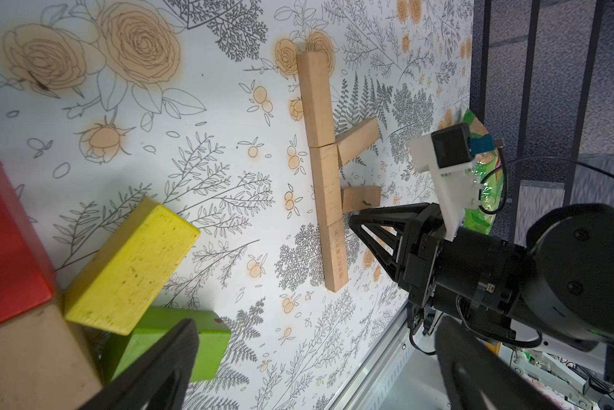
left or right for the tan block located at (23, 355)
Pretty sure it's left.
